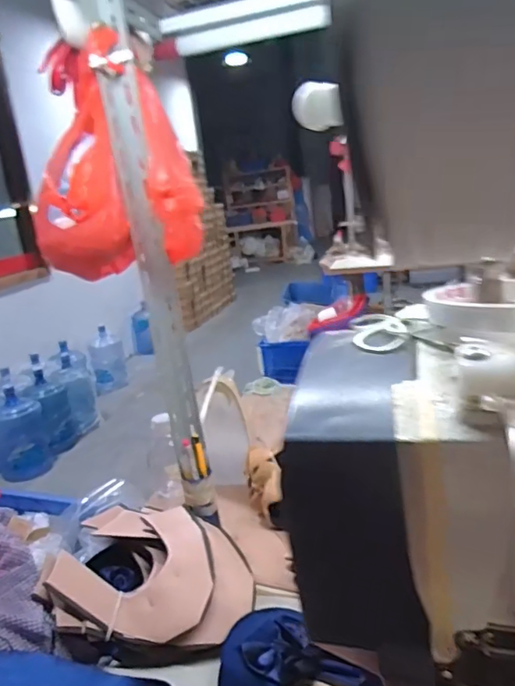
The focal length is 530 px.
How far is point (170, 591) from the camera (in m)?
0.639
